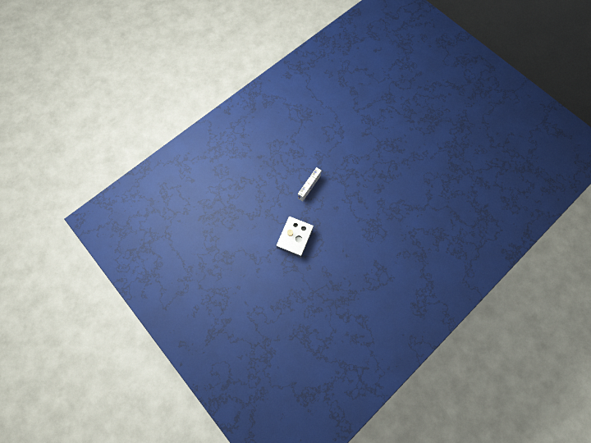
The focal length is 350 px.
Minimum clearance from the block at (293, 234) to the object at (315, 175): 0.055 m
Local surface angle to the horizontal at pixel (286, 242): 0 deg
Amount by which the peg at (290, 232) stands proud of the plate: 0.011 m
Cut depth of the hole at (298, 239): 0.012 m
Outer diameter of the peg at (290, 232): 0.014 m
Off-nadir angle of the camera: 17 deg
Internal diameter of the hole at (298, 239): 0.017 m
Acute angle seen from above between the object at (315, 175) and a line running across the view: 56 deg
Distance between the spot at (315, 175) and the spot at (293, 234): 0.153 m
